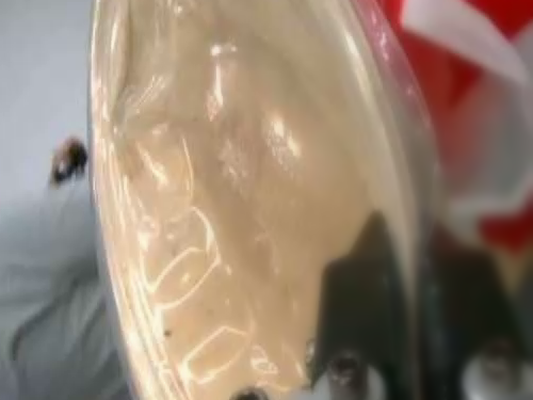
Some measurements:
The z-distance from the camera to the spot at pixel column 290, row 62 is 0.18 metres.
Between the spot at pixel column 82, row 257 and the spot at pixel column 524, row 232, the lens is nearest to the spot at pixel column 524, row 232.
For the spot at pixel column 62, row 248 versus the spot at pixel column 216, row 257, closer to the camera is the spot at pixel column 216, row 257.
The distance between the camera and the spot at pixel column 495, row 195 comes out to 0.37 metres.
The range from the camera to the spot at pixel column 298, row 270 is 0.20 metres.
